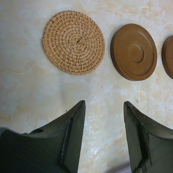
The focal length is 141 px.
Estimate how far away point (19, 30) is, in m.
0.183
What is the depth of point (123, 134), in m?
0.256
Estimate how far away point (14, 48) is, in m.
0.180
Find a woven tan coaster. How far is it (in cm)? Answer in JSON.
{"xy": [73, 42], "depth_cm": 21.3}
